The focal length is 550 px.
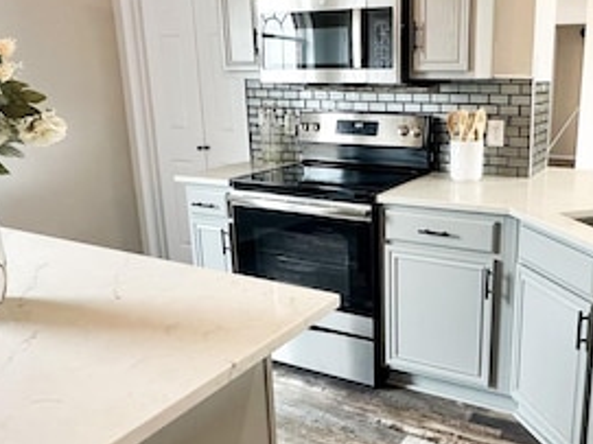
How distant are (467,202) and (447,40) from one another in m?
0.75

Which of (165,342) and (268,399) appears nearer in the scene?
(165,342)

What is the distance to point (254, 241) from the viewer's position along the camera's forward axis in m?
2.69

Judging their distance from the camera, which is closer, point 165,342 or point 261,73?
point 165,342

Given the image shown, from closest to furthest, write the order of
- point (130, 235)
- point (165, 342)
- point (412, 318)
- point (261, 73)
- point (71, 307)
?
point (165, 342)
point (71, 307)
point (412, 318)
point (261, 73)
point (130, 235)

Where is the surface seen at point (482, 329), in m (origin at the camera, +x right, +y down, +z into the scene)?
(0.78, 0.44, 2.15)

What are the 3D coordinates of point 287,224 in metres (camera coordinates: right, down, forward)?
(-0.01, 0.01, 2.56)

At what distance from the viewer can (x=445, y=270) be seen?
2.18m

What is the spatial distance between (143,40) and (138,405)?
3282 mm

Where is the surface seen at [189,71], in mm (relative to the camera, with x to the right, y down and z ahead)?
(-620, -958, 3675)

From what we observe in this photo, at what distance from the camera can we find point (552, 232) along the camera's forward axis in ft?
5.69

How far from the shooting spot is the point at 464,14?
222 cm

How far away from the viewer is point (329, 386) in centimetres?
263

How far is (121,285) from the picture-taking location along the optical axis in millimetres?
1464

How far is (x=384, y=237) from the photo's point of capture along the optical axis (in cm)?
231

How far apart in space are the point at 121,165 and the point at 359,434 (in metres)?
2.53

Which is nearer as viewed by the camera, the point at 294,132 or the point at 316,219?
the point at 316,219

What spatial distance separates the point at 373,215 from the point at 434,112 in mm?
740

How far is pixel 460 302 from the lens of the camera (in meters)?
2.18

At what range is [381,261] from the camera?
2.34m

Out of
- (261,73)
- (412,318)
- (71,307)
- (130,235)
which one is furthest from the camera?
(130,235)

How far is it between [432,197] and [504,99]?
71cm

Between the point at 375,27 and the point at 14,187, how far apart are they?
2270 mm
